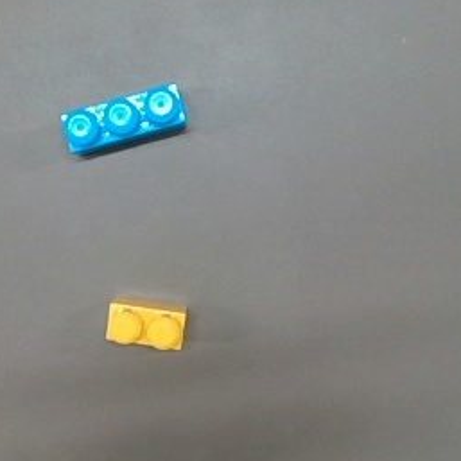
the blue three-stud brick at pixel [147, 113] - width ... 3.4 cm
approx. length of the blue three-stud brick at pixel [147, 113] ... 9.4 cm
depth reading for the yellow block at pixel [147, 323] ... 56.5 cm
